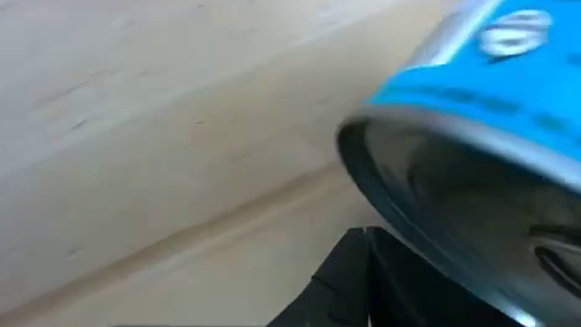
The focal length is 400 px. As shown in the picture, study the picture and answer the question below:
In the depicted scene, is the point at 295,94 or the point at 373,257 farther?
the point at 295,94

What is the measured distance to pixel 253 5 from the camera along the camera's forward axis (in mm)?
104

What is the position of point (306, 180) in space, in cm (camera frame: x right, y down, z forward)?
(0.5, 0.5, 10.8)

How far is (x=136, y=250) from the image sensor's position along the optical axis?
0.346 feet

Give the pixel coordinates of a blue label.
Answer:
(550, 83)

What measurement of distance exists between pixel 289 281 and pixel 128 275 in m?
0.041

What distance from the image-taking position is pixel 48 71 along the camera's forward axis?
0.101 meters

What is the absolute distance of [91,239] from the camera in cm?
10.4

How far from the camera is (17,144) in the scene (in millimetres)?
101

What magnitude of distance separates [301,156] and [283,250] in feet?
0.085

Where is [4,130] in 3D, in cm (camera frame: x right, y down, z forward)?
(-6.7, -0.8, 10.1)

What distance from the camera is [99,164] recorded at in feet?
0.339

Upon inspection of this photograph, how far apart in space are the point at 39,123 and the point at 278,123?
57 millimetres

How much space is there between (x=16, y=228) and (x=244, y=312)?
5.9cm

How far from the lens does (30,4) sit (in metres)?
0.099

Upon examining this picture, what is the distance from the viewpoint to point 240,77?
105mm
